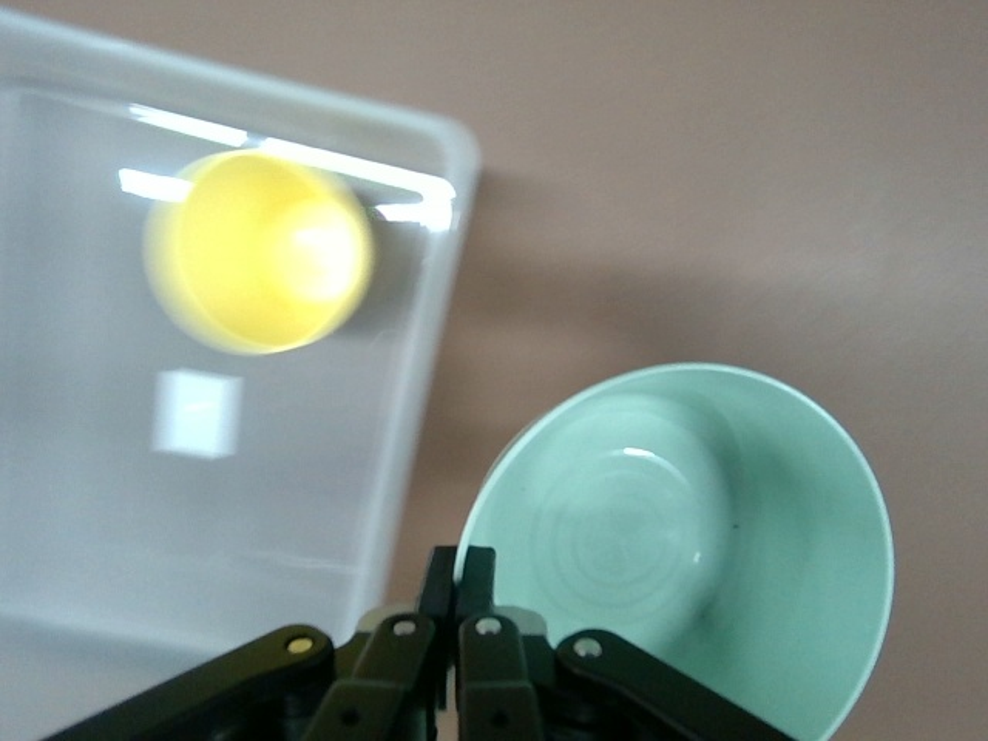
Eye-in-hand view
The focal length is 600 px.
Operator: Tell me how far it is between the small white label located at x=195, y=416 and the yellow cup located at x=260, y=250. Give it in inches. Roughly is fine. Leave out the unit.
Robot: 4
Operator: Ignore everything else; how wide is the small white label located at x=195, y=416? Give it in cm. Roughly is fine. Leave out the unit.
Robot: 5
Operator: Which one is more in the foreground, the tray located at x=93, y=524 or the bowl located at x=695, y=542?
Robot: bowl
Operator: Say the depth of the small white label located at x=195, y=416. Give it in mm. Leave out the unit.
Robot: 328
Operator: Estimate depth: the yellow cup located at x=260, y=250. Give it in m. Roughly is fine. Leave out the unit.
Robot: 0.30
